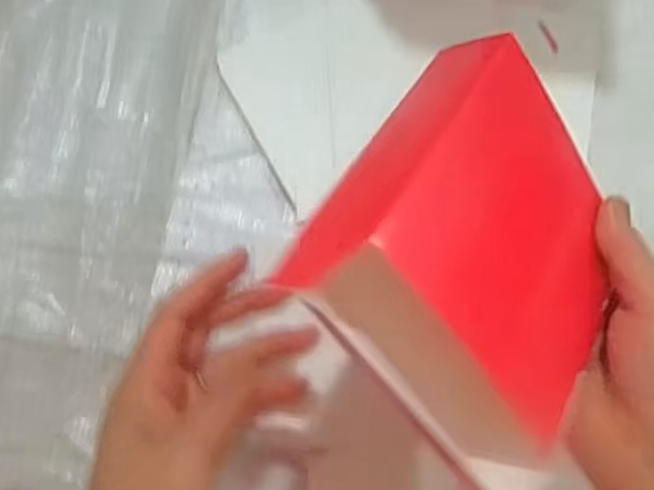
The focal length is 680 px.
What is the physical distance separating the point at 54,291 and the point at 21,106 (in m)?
0.134

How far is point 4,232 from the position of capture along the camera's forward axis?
0.442 meters

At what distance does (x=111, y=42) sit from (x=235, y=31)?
9.3 centimetres

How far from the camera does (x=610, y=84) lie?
50.0 cm

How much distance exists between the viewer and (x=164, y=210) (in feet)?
1.496

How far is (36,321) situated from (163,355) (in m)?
0.154

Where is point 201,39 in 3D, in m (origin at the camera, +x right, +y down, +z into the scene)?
(-0.094, -0.154, 0.485)

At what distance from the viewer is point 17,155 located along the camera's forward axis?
0.453 metres

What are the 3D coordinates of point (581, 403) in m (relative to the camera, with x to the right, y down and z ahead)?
(0.109, 0.065, 0.327)

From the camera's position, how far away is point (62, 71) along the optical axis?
0.471m

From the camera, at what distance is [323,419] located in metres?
0.416

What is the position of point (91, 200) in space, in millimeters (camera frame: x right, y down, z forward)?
(-162, -31, 454)

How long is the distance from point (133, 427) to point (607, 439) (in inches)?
7.98

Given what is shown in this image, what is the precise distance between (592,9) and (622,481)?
347 mm

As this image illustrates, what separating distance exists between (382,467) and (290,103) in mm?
238

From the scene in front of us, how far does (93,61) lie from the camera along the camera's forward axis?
476 millimetres

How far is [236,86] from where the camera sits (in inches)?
18.89

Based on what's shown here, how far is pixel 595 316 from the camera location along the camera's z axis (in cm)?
33.3
